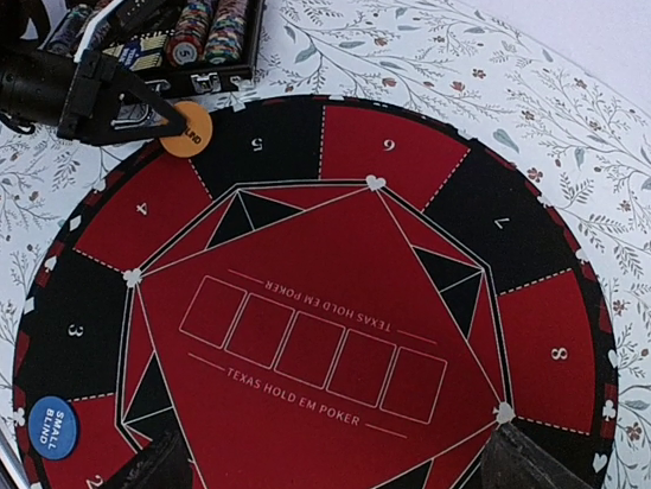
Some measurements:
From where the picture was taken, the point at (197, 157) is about 340 millimetres away.
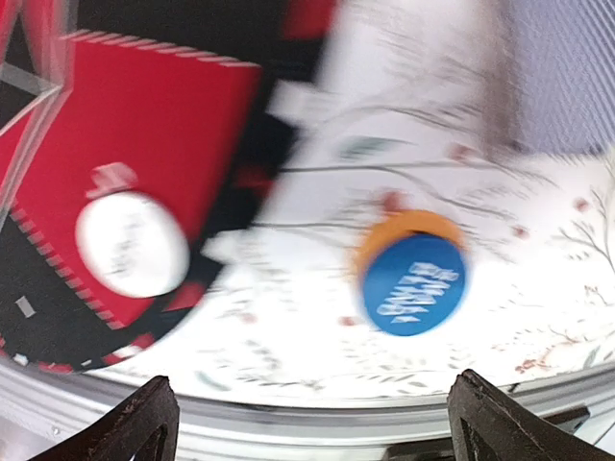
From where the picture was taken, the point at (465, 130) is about 103 millimetres away.
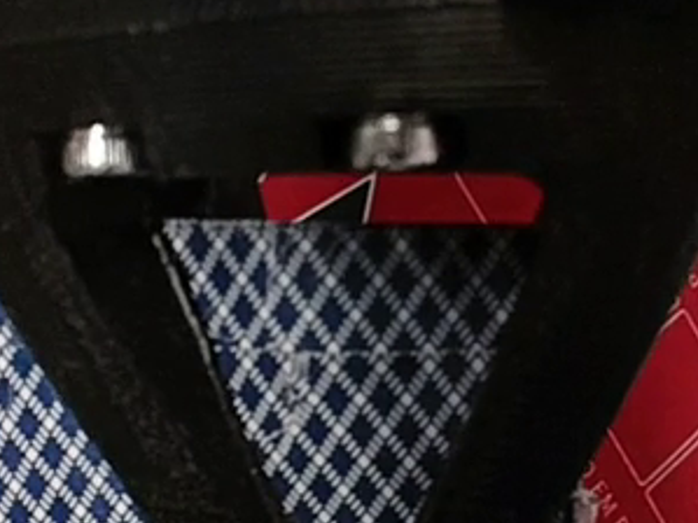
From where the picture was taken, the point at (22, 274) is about 63 millimetres away.
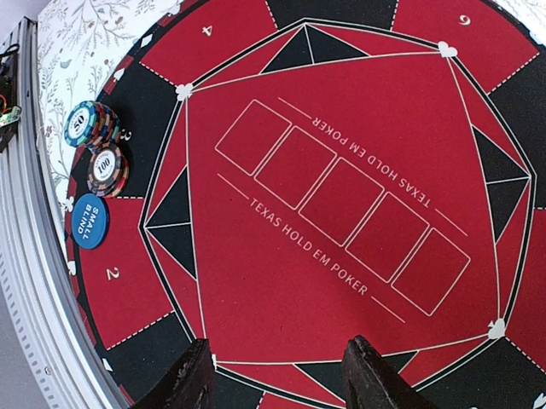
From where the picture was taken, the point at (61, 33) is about 283 millimetres away.
